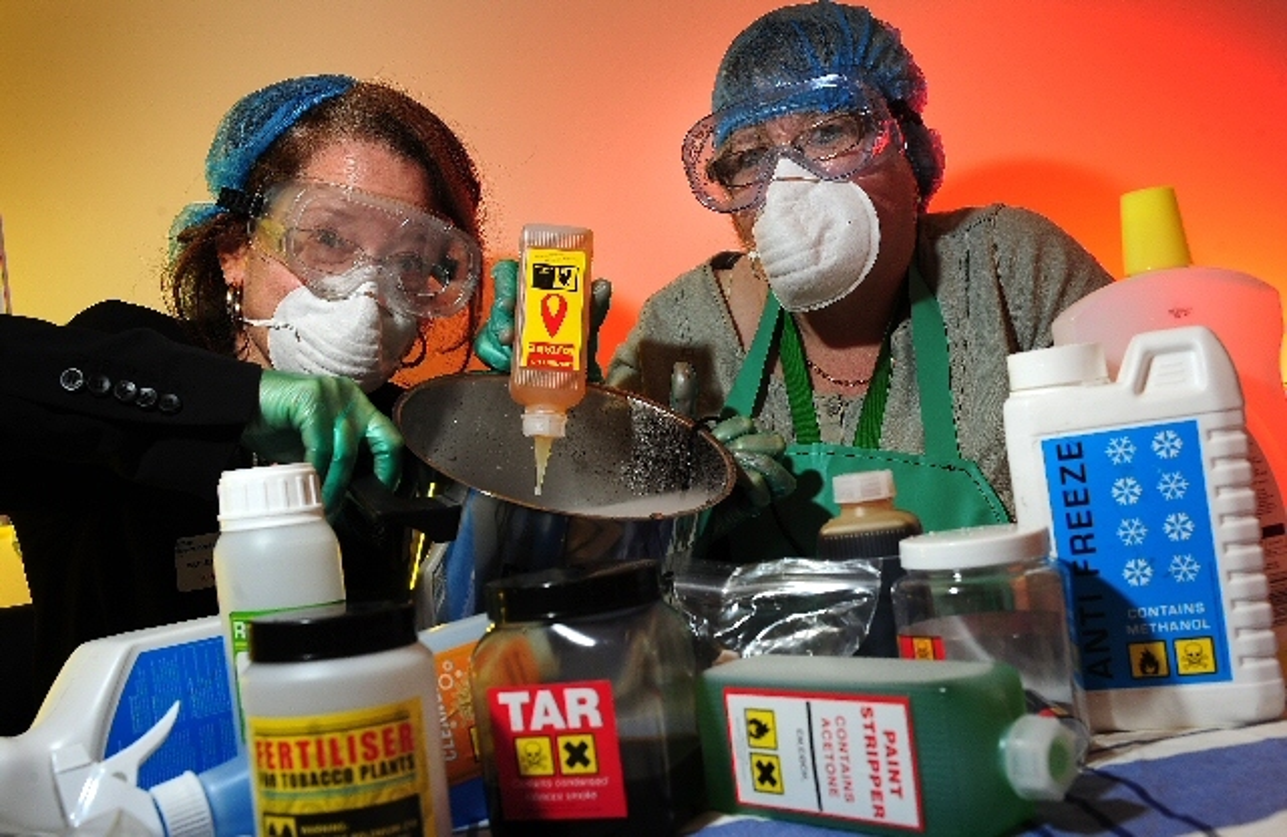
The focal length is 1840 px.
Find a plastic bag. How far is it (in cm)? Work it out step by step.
Pixel: (779, 604)
Edges: (672, 602), (875, 606)
Size in the image = sqrt((875 - 672)^2 + (606 - 602)^2) = 203 px
Real size ≈ 12.1 cm
Distance = focal length * real size / size in the image = 1840 * 12.1 / 203 = 109.7 cm
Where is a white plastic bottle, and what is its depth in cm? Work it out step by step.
Pixel: (272, 550)
Edges: (238, 699), (288, 465)
Size in the image = sqrt((288 - 238)^2 + (699 - 465)^2) = 239 px
Real size ≈ 12.4 cm
Distance = focal length * real size / size in the image = 1840 * 12.4 / 239 = 95.5 cm
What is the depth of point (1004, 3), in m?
1.711
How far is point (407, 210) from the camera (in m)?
1.398
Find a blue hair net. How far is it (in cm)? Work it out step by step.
Pixel: (254, 137)
Edges: (169, 248), (326, 75)
Size in the image = sqrt((326 - 169)^2 + (248 - 75)^2) = 234 px
Real size ≈ 18.3 cm
Distance = focal length * real size / size in the image = 1840 * 18.3 / 234 = 143.9 cm
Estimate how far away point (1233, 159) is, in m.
1.700
